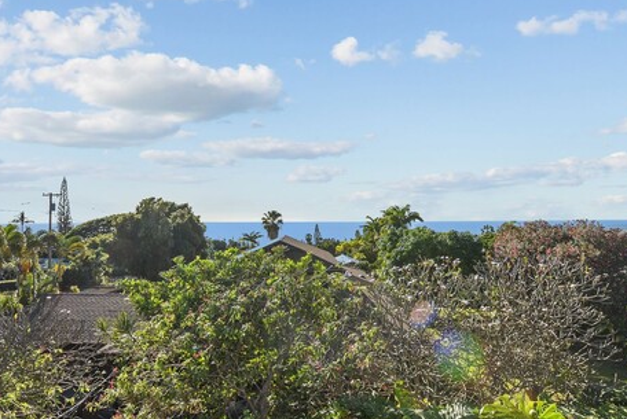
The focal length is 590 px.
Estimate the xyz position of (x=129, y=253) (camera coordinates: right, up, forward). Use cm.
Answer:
(-1511, -364, 4821)

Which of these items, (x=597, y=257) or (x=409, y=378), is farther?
(x=597, y=257)

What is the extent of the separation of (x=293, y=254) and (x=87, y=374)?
21.6 m

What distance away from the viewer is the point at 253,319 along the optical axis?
7.81 meters

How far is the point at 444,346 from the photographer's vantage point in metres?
8.54

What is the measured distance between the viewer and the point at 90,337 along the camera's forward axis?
17.8 m

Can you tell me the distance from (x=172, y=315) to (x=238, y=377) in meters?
1.23

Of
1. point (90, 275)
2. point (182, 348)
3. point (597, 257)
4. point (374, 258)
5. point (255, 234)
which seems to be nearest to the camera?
point (182, 348)

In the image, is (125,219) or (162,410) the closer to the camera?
(162,410)

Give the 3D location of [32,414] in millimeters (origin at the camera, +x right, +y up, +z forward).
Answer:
(-4052, -2952, 8466)

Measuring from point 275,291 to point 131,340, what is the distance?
2474 millimetres

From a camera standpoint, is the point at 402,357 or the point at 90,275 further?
the point at 90,275

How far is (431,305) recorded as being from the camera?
30.3ft

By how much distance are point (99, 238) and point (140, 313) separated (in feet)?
165

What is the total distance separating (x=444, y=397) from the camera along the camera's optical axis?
25.6 feet

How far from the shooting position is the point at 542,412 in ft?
15.0

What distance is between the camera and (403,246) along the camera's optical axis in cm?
2844

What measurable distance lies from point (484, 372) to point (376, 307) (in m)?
1.68

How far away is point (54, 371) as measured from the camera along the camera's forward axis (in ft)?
30.9

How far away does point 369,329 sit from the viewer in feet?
27.8

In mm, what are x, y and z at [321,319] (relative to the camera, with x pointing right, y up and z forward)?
(97, -1528, 8352)

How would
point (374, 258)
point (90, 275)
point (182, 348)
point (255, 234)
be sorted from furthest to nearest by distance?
point (255, 234) → point (90, 275) → point (374, 258) → point (182, 348)

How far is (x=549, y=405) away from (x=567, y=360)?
4079 millimetres
